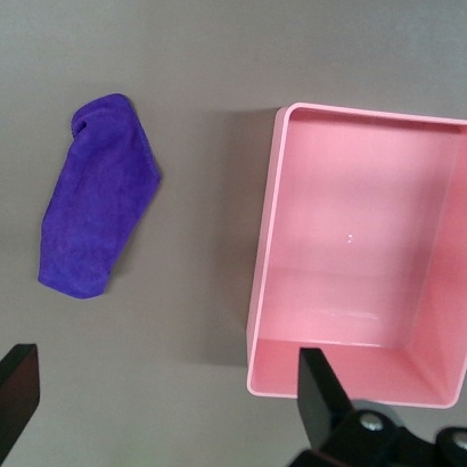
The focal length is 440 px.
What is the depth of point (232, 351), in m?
0.59
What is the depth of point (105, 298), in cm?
56.7
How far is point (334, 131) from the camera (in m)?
0.51
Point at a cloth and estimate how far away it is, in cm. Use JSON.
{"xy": [98, 197], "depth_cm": 51.1}
